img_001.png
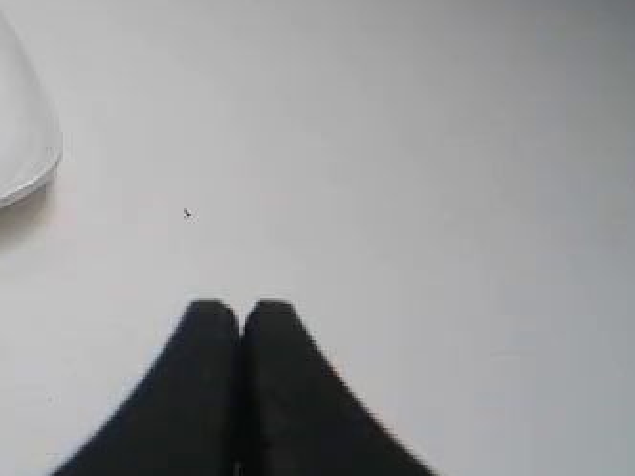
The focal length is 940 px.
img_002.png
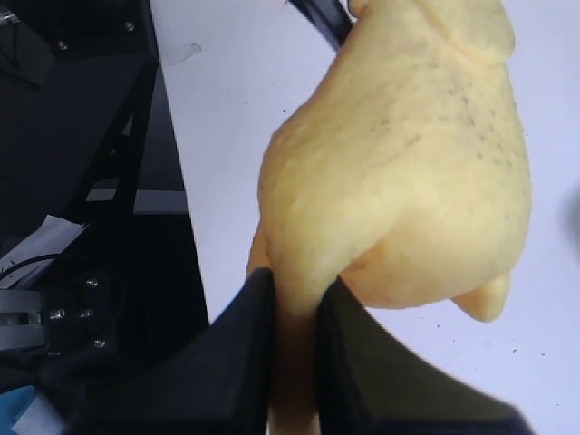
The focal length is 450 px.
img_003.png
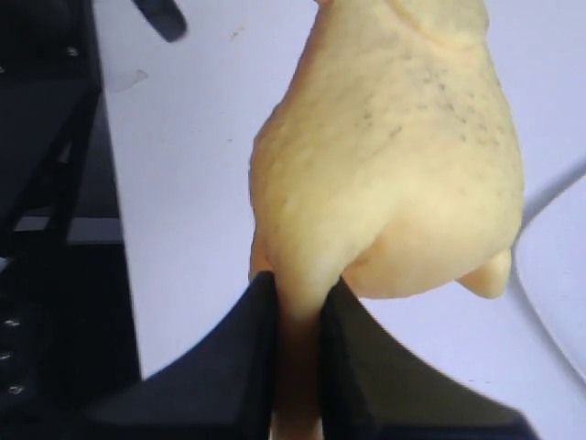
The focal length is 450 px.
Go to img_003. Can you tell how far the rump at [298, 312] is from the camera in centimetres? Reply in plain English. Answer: Roughly 10.2 cm from the viewpoint.
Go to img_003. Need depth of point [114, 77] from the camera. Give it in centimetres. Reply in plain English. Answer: That's 46.2 cm.
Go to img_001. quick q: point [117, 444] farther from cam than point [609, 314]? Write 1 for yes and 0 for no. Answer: 0
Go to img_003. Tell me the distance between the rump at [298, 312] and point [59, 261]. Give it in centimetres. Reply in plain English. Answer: roughly 54.9 cm
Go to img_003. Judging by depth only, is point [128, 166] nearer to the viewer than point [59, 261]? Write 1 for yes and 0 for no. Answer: 1
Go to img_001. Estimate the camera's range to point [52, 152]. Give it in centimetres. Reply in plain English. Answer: The depth is 44.1 cm.
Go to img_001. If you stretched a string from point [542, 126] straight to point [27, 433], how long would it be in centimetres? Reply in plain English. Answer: About 31.3 cm apart.
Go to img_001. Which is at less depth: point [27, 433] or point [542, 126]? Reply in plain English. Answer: It's point [27, 433].
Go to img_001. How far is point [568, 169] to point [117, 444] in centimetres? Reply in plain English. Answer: Just about 43.3 cm.
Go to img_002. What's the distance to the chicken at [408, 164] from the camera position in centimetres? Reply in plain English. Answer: Maybe 10.7 cm.
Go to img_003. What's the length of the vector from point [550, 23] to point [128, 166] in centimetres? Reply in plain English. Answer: 45.3 cm or so.
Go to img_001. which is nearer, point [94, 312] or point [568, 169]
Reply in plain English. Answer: The nearer one is point [94, 312].
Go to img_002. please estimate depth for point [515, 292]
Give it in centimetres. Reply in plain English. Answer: Its depth is about 38.3 cm.
